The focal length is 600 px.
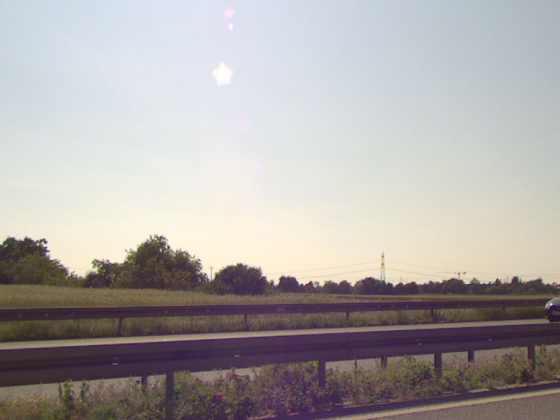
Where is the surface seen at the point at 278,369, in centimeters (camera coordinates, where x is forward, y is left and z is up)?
(763, 3, -198)

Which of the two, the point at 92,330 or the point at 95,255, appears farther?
the point at 95,255

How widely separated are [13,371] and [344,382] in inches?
160

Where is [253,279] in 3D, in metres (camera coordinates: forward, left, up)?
(45.58, 2.05, -5.11)

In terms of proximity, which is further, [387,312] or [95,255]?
[95,255]

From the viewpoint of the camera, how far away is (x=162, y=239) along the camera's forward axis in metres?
56.9

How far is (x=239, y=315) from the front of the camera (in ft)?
61.7

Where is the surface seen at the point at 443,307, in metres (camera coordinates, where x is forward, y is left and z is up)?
(23.79, -6.45, -3.75)

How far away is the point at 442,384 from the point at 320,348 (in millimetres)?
2062

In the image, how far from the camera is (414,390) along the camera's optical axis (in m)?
7.34

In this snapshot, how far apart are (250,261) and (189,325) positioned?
1158 inches

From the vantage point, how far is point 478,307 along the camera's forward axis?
24.2m

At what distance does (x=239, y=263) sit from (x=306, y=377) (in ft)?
129

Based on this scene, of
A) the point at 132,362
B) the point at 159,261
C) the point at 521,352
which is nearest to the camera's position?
the point at 132,362

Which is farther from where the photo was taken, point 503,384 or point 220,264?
point 220,264

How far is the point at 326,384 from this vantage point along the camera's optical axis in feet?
25.1

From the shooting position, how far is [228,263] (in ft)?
156

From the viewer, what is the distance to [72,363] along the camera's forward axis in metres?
5.60

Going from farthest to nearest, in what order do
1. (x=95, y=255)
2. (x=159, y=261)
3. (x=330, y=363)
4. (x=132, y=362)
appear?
(x=95, y=255) > (x=159, y=261) > (x=330, y=363) > (x=132, y=362)

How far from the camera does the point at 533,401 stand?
21.9 ft

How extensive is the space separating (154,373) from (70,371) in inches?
73.6

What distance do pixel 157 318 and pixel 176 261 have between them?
38.6 meters

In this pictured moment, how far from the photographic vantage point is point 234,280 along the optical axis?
45.4m
